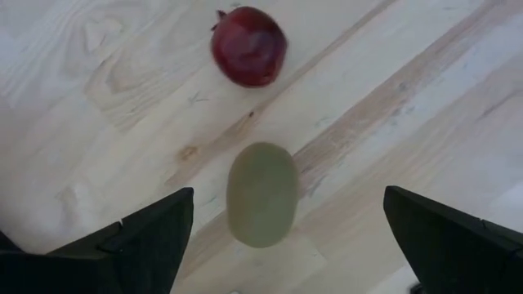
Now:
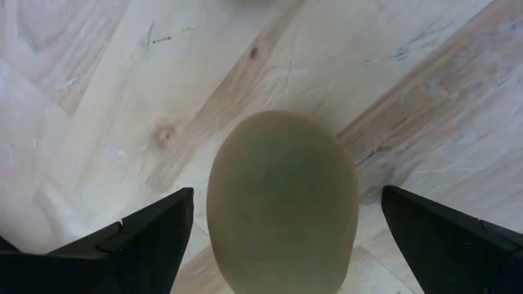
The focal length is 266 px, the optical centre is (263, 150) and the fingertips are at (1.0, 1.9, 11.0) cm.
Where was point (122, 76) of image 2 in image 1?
[171, 114]
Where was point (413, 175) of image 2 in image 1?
[322, 183]
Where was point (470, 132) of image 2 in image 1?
[344, 163]
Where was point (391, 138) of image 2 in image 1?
[312, 163]
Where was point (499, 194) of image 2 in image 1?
[356, 194]
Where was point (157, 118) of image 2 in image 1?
[186, 142]
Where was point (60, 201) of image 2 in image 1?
[81, 197]
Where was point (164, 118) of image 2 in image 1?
[191, 143]
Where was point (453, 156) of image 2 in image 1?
[337, 174]
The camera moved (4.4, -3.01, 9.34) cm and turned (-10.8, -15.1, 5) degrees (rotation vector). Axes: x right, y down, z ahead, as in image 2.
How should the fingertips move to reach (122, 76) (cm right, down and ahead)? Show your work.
In image 1: (171, 114)
Lens distortion: small
With the camera's turn undone = (171, 114) rotated by (10.8, 15.1, -5) degrees = (238, 70)
Disparity in x = 238 - 122 = 116 px
Pixels from centre = 238 - 263 = -25 px
Depth = (focal length * move right - pixels from centre * move ahead) / disparity = (266 * 4.4 - (-25) * 9.34) / 116 = (1170.4 - (-233.5)) / 116 = 1403.9 / 116 = 12.1 cm
Right of the camera = (x - centre x) * depth / focal length = (122 - 263) * 12.1 / 266 = -6.4 cm
Down from the camera = (y - centre y) * depth / focal length = (76 - 150) * 12.1 / 266 = -3.4 cm
Offset = (right, down, depth) - fingertips = (-6.4, -3.4, 12.1) - (1.0, 1.9, 11.0) = (-7.4, -5.3, 1.1) cm
Between the fingers? no
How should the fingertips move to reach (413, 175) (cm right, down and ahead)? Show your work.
In image 1: (322, 183)
Lens distortion: small
With the camera's turn undone = (322, 183) rotated by (10.8, 15.1, -5) degrees = (403, 124)
Disparity in y = 124 - 175 = -51 px
Pixels from centre = 124 - 150 = -26 px
Depth = (focal length * move down - pixels from centre * move ahead) / disparity = (266 * (-3.01) - (-26) * 9.34) / (-51) = (-800.66 - (-242.84)) / (-51) = -557.82 / (-51) = 10.9 cm
Right of the camera = (x - centre x) * depth / focal length = (413 - 263) * 10.9 / 266 = 6.1 cm
Down from the camera = (y - centre y) * depth / focal length = (175 - 150) * 10.9 / 266 = 1.0 cm
Offset = (right, down, depth) - fingertips = (6.1, 1.0, 10.9) - (1.0, 1.9, 11.0) = (5.1, -0.9, -0.1) cm
Between the fingers? no
